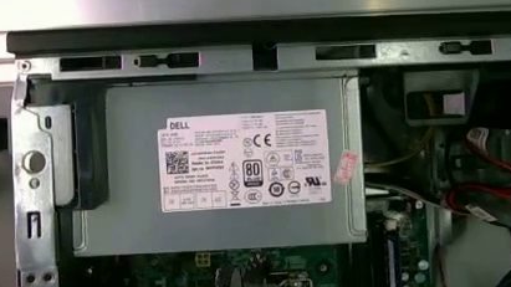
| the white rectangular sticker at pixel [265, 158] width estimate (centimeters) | 4 |
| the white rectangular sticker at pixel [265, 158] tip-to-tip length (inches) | 3 |
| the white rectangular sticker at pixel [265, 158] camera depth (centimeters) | 22 |
